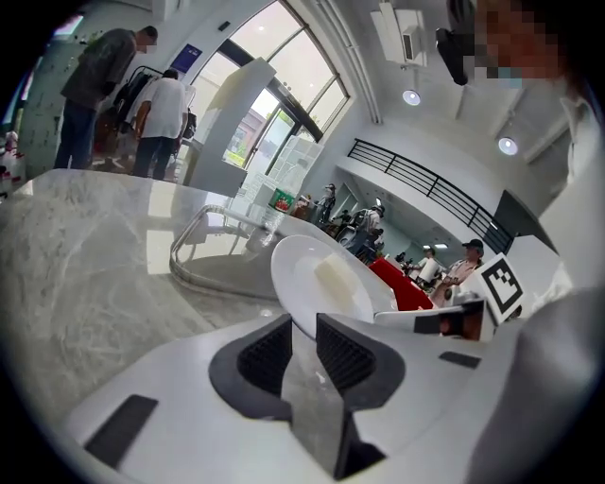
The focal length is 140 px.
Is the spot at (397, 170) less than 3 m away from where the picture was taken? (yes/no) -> no
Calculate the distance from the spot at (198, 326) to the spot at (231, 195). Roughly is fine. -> approx. 1.9 m
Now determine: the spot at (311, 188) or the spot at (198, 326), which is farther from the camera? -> the spot at (311, 188)
